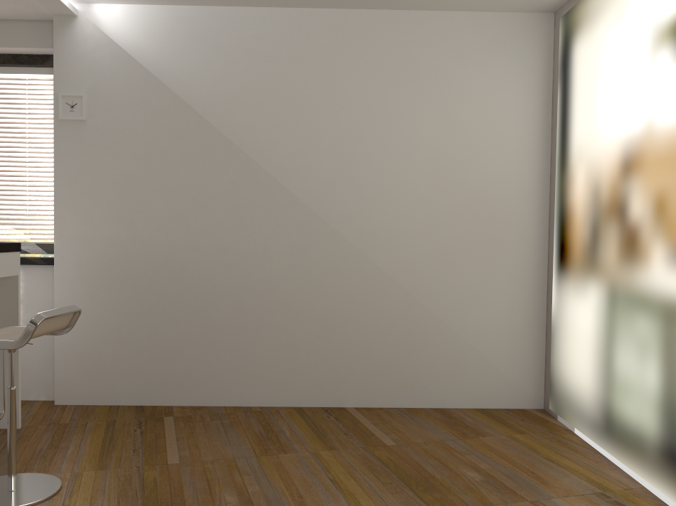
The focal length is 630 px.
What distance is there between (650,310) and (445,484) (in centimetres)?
129

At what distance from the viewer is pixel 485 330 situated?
442cm

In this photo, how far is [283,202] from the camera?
4.35m

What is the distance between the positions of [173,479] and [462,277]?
2.34 m

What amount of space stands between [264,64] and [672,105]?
8.39ft

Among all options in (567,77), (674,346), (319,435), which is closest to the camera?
(674,346)

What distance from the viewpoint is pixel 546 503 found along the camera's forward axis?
2.87 m

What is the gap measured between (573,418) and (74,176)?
362 centimetres

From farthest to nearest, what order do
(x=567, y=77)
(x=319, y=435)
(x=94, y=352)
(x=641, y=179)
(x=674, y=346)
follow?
(x=94, y=352) > (x=567, y=77) > (x=319, y=435) > (x=641, y=179) > (x=674, y=346)

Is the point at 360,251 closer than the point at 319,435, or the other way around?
the point at 319,435

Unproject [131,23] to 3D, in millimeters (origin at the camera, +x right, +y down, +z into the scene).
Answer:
(-1405, -1559, 4284)

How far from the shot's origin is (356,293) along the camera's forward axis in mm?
4384

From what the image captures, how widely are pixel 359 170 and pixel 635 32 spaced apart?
185 cm

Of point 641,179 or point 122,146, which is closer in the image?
point 641,179

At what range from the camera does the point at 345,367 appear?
440cm

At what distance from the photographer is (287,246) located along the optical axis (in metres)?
4.36

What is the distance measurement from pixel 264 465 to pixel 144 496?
25.4 inches

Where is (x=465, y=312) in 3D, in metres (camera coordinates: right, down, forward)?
(0.89, 0.42, 4.42)

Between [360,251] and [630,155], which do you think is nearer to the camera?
[630,155]

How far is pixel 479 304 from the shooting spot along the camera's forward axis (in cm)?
442

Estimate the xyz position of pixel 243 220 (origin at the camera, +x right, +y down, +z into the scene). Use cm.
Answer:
(-65, -22, 434)

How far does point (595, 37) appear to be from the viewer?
3.67 m

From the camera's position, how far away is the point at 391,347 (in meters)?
4.40
